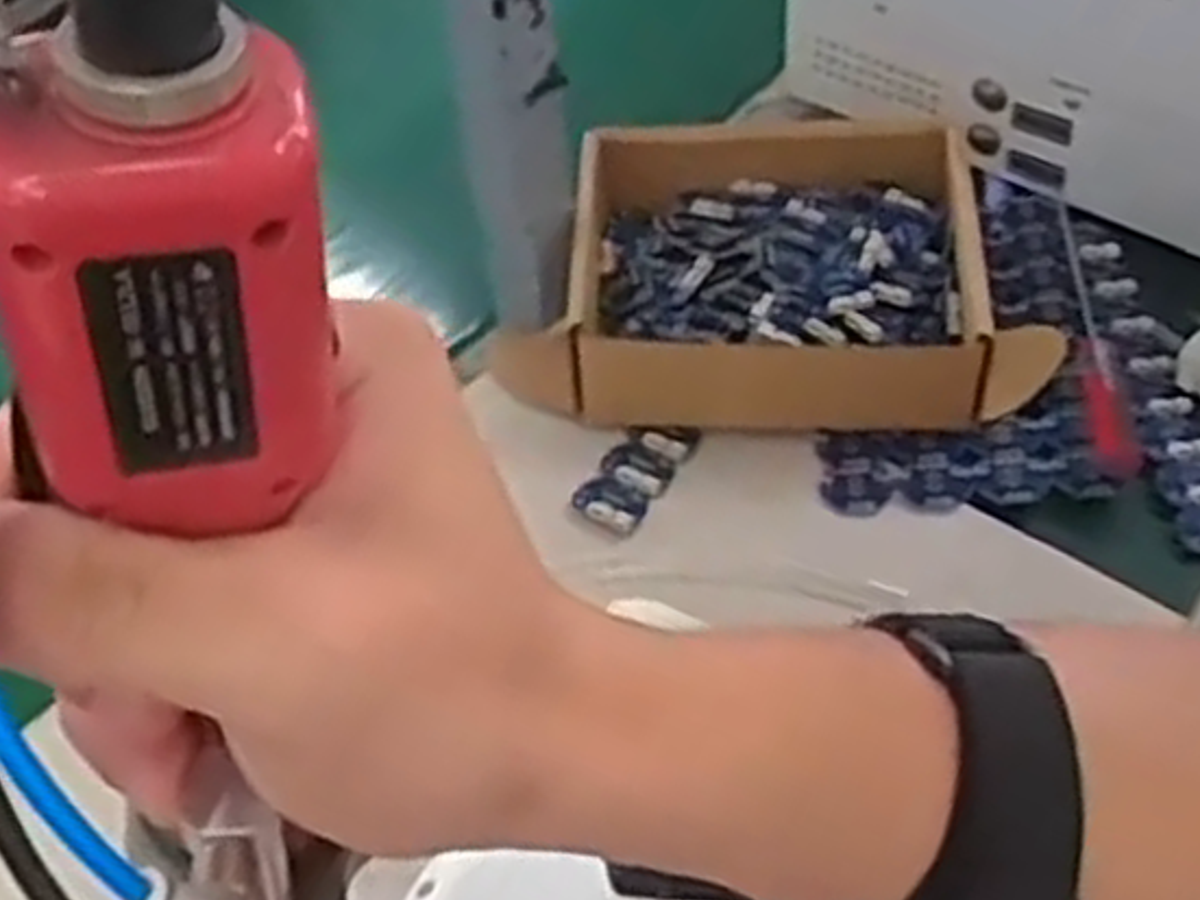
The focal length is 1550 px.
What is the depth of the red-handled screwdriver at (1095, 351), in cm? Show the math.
Edge pixels: (1057, 206), (1137, 475)
Actual size across the line of sight ~ 11.8 cm
Apparent size = sqrt((1137 - 1057)**2 + (475 - 206)**2) = 281 px
Depth = focal length * actual size / apparent size = 1550 * 11.8 / 281 = 65.1 cm
